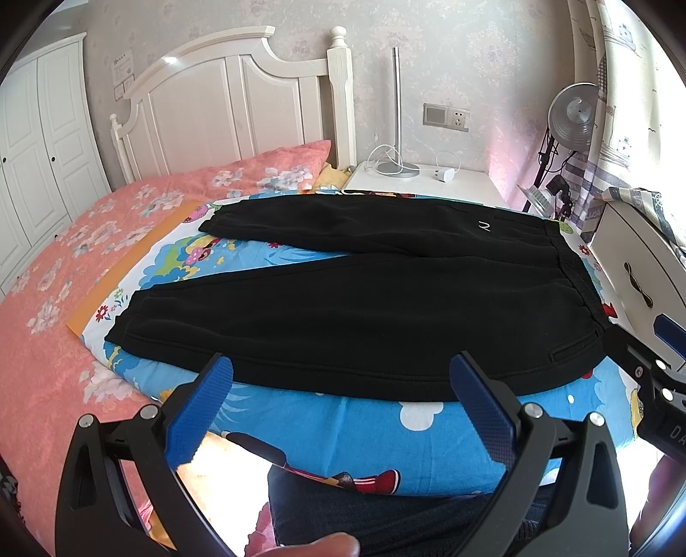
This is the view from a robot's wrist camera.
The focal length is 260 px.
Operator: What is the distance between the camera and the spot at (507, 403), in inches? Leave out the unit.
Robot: 2.7
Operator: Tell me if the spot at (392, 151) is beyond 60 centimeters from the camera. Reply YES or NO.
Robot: YES
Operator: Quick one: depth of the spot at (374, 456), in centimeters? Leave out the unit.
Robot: 22.4
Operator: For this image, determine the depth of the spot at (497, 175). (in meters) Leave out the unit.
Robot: 0.877
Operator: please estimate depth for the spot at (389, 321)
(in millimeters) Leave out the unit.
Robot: 332
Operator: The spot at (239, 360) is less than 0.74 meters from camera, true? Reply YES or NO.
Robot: YES
